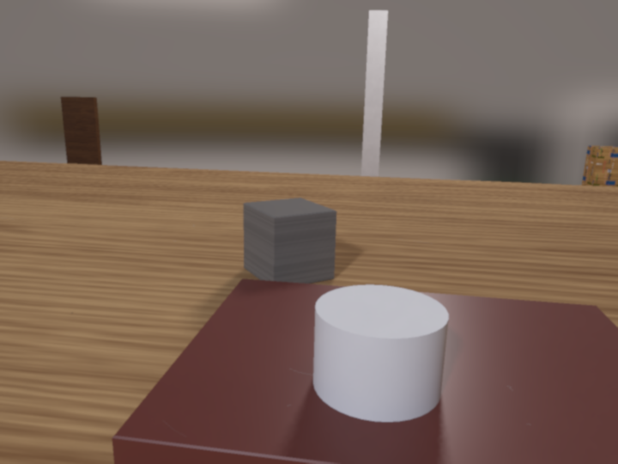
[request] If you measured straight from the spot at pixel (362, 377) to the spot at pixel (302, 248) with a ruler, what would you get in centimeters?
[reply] 14.5 centimeters
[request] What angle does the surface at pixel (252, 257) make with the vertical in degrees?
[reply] 0°
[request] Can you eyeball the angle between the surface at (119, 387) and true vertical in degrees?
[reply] 90°
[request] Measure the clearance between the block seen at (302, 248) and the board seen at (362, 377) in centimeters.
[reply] 2.3 centimeters
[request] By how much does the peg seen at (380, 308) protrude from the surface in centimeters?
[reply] 2.6 centimeters
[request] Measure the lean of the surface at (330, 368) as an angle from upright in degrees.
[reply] 0°
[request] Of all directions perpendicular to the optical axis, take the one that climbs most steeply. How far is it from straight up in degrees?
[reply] 15°
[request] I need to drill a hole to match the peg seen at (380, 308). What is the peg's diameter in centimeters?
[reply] 4.0 centimeters
